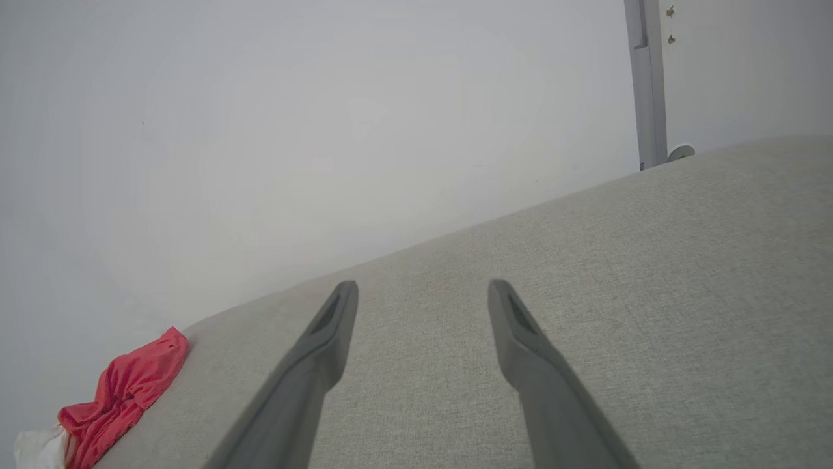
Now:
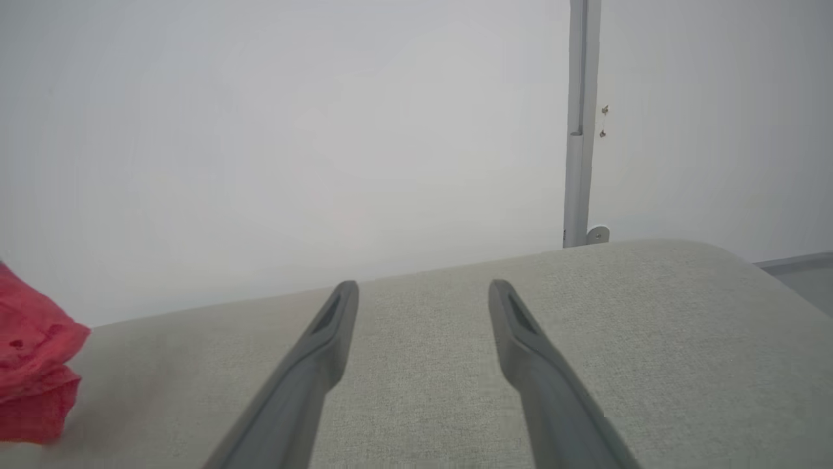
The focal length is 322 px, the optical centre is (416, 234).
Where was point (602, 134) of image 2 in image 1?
[671, 40]
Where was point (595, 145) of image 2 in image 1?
[664, 54]
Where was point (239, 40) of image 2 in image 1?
[287, 33]
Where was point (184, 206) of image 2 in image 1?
[270, 196]
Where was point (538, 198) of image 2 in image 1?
[605, 125]
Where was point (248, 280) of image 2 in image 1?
[333, 253]
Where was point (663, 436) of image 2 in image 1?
[768, 323]
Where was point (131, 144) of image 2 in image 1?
[218, 150]
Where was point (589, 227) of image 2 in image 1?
[670, 148]
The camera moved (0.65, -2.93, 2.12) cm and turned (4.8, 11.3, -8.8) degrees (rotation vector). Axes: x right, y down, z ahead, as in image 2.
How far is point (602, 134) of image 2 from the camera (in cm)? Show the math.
Match in image 1: (671, 40)
Lens distortion: too large to triangulate
Depth by eye ~ 58.0 cm
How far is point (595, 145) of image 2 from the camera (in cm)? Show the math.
Match in image 1: (664, 54)
Lens distortion: small
With the camera's turn undone = (664, 54) rotated by (-4.8, -11.3, 8.8) degrees = (587, 136)
Shift in y = 136 - 145 = -9 px, too small to triangulate
Depth by eye ~ 58.8 cm
